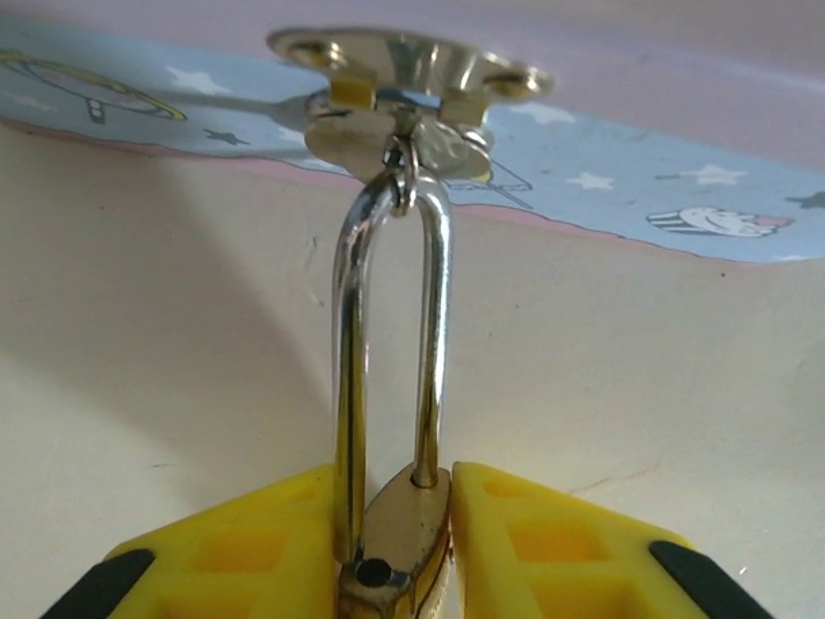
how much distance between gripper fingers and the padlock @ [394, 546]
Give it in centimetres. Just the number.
1.5
